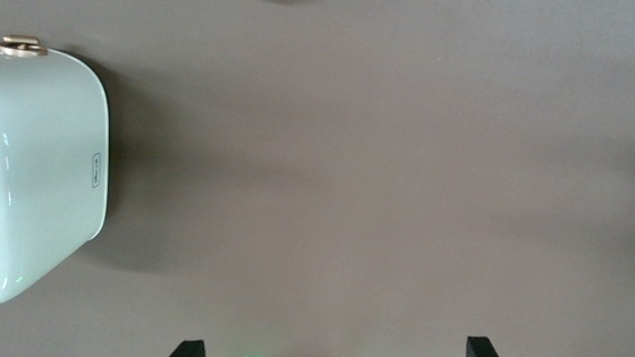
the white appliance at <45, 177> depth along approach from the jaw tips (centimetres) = 23.7
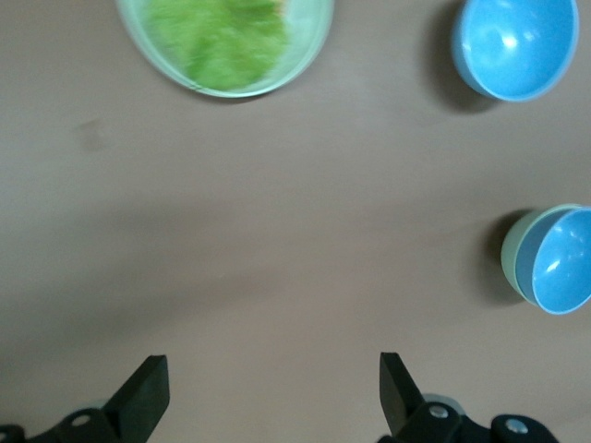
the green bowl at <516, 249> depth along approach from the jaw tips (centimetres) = 26.8
